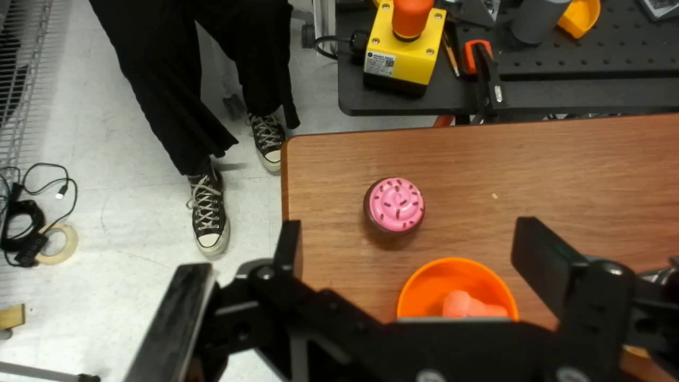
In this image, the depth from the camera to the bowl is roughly 32.4 cm.
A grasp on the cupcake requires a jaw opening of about 4.7 cm.
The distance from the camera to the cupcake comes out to 30.0 cm.
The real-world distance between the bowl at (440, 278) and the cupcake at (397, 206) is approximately 7.6 cm.
